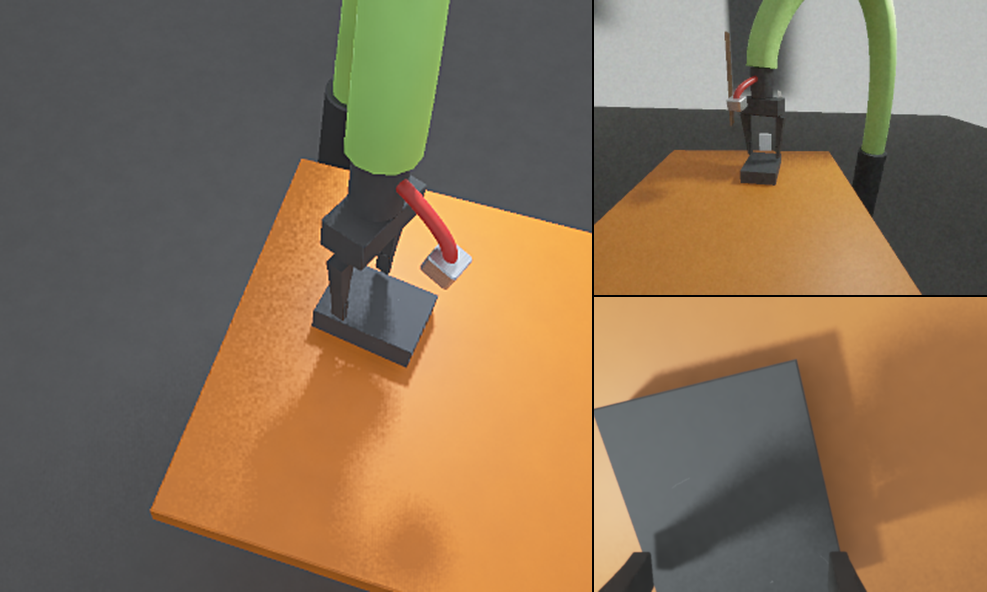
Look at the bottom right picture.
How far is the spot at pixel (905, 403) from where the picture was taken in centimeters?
17.9 centimeters
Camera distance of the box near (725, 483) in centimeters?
15.3 centimeters
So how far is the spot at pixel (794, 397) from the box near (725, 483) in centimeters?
4.6 centimeters
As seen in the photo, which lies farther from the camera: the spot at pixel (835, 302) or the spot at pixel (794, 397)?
the spot at pixel (835, 302)
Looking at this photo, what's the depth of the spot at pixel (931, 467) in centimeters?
18.6 centimeters
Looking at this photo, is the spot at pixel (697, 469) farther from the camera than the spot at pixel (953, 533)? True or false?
false
